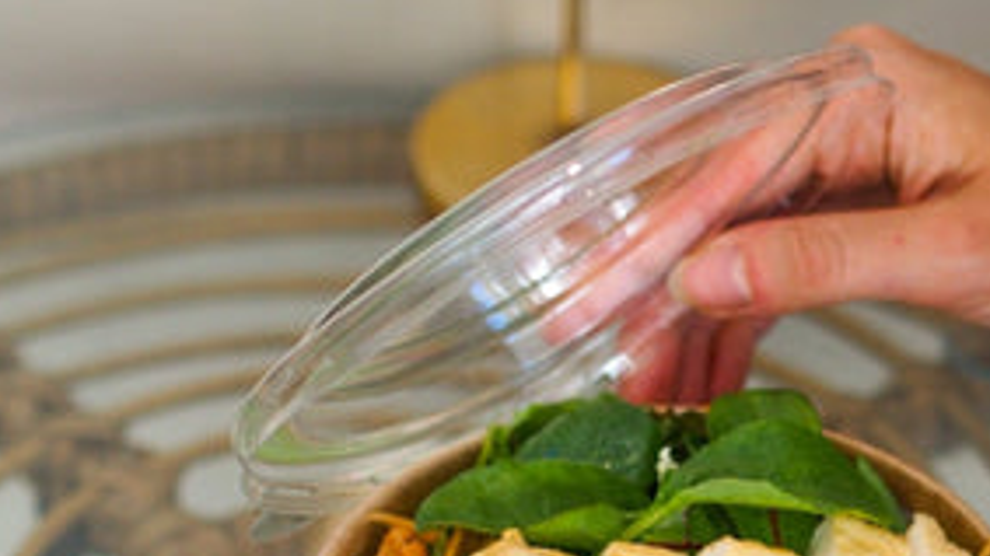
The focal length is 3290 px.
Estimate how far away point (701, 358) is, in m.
0.830
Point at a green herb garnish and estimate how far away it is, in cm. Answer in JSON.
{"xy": [662, 477], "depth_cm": 71.4}
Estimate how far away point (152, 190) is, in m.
0.997
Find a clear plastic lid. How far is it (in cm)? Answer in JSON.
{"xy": [529, 284], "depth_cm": 75.4}
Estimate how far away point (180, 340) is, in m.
0.944
